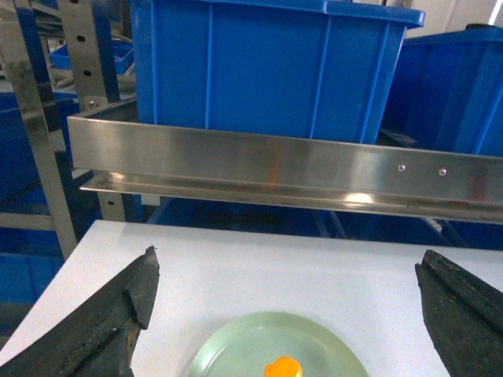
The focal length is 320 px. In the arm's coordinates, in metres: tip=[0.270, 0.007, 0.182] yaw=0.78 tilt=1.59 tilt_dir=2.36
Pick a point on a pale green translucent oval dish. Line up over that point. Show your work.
Pale green translucent oval dish: at (252, 341)
Where the gripper would land: below the image
Error right in the image: about 0.003 m
Error up in the image: about 0.150 m
Image right, in the arm's axes = (cos(yaw), sin(yaw)) = (cos(0.78), sin(0.78)) = (0.711, 0.703)
Image up, in the arm's axes = (-sin(yaw), cos(yaw)) = (-0.703, 0.711)
Move = error right * image right + error up * image up = 0.003 * (0.711, 0.703) + 0.150 * (-0.703, 0.711) = (-0.103, 0.109) m
Target = tip + move = (0.270, 0.007) + (-0.103, 0.109) = (0.167, 0.116) m
Distance to move = sqrt((-0.103)^2 + 0.109^2) = 0.150 m
Already lined up (within 0.02 m)? 0.150 >= 0.02, so no
